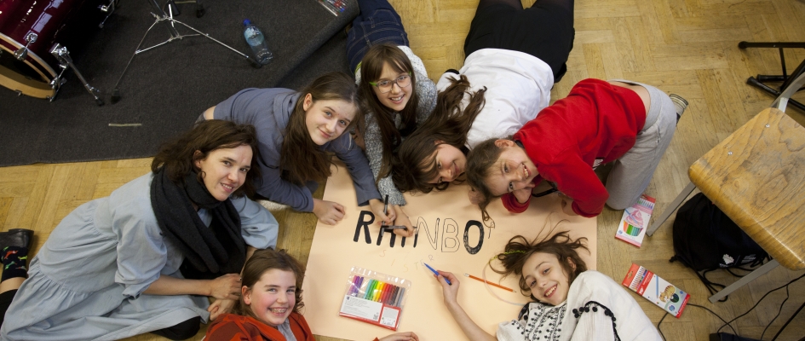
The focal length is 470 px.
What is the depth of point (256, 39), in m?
2.314
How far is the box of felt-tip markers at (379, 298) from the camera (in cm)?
169.2
